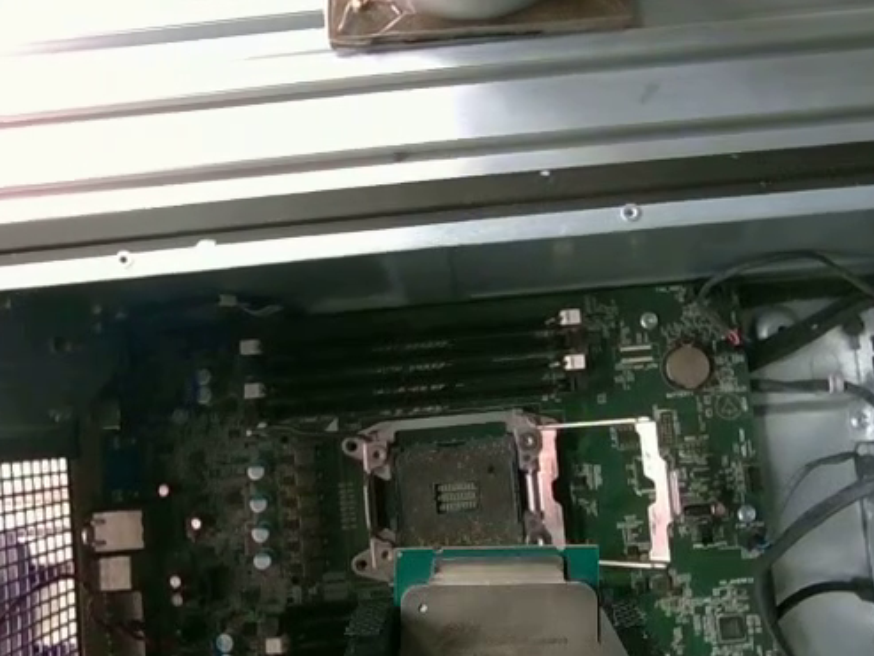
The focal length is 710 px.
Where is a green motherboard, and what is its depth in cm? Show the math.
Position in the image: (247, 405)
Opposite edges: (145, 517), (759, 487)
Size in the image = √((759 - 145)² + (517 - 487)²) = 615 px
Physical size ≈ 28.4 cm
Distance = focal length × physical size / size in the image = 710 × 28.4 / 615 = 32.8 cm
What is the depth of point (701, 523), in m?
0.327
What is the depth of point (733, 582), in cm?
32.6
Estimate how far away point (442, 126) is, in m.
0.370
